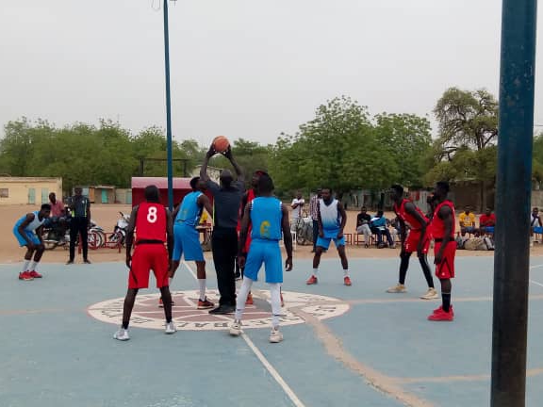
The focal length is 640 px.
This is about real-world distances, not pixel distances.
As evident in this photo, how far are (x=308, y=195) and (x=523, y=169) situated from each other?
166 ft

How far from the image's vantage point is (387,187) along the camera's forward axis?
5350cm

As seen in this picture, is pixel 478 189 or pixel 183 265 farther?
pixel 478 189

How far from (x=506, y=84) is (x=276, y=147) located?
55055 mm

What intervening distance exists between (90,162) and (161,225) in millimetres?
73889

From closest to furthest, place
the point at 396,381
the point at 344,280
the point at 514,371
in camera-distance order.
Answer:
the point at 514,371, the point at 396,381, the point at 344,280

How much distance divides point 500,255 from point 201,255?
22.4 feet

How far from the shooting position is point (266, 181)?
7820mm

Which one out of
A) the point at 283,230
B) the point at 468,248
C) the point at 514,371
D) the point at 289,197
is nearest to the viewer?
the point at 514,371

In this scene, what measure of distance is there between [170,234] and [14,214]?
40196 millimetres

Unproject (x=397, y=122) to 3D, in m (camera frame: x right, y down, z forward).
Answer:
(11.27, -7.21, 57.10)

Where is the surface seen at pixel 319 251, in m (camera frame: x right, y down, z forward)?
(0.93, 0.92, 12.43)

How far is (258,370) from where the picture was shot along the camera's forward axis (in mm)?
6157

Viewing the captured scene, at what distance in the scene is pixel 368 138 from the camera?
50.3 meters

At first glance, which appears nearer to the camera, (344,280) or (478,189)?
(344,280)

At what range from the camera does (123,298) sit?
1061cm

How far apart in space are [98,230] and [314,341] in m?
13.7

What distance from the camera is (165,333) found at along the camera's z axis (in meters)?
7.87

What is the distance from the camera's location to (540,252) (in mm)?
19761

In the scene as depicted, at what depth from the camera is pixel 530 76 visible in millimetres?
2604

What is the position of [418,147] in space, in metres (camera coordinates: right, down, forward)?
(13.28, -5.08, 57.72)

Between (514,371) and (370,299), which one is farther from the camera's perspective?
(370,299)

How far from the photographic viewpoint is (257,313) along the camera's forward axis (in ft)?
30.3
